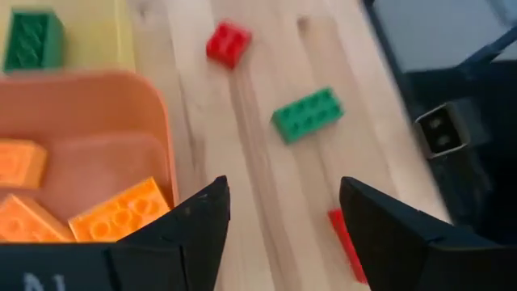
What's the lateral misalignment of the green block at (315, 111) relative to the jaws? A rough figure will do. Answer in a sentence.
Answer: Lining my fingers up with the green block at (315, 111) takes a sideways move of 0.04 metres right.
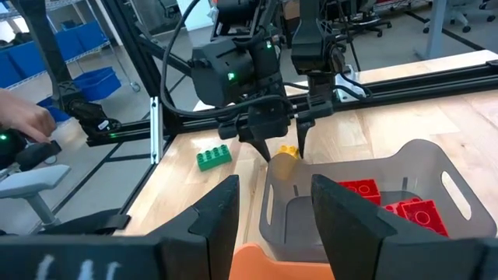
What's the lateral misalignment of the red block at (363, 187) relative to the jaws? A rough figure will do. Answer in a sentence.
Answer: Lining my fingers up with the red block at (363, 187) takes a sideways move of 0.13 metres right.
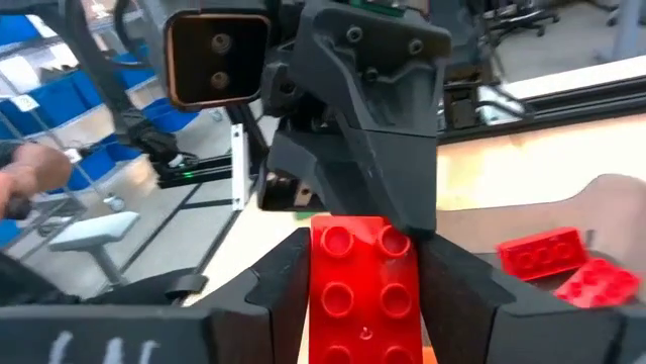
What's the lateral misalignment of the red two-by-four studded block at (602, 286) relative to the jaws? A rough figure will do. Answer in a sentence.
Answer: Lining my fingers up with the red two-by-four studded block at (602, 286) takes a sideways move of 0.20 metres right.
